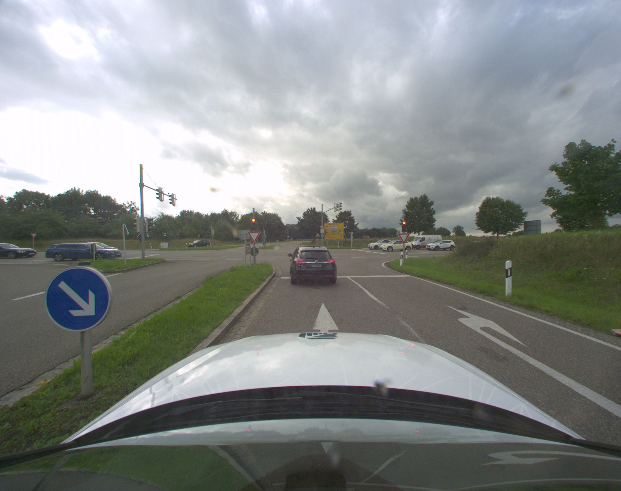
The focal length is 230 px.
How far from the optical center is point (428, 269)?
524 inches

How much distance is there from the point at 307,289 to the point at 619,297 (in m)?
8.09

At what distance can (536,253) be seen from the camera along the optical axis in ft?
32.1

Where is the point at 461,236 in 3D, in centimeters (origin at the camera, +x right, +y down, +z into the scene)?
(3768, -186, 5970)

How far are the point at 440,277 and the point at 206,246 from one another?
38.6 m

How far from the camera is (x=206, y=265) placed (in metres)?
16.7

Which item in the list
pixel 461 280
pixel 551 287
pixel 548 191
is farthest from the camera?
pixel 548 191

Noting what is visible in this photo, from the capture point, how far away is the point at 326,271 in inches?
336

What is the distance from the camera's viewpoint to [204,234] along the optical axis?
76.2 meters

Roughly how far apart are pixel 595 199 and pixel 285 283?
1767cm

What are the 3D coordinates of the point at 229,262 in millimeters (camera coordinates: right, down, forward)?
(-6840, 1449, 18558)

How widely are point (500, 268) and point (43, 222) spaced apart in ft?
213

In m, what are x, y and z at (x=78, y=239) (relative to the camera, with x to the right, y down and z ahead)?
(-46.46, -0.95, 45.76)

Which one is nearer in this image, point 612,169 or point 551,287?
point 551,287

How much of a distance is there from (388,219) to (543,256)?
9.05 metres

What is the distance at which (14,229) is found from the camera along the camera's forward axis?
38940 millimetres

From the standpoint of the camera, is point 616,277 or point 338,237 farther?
point 338,237

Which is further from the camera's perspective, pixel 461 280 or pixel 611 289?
pixel 461 280

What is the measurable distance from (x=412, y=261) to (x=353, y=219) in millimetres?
39747

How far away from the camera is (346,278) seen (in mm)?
10457

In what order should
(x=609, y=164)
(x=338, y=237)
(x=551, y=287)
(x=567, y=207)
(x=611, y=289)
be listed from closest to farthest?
(x=611, y=289)
(x=551, y=287)
(x=609, y=164)
(x=567, y=207)
(x=338, y=237)

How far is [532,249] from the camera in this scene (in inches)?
401

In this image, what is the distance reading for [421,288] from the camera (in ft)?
26.6
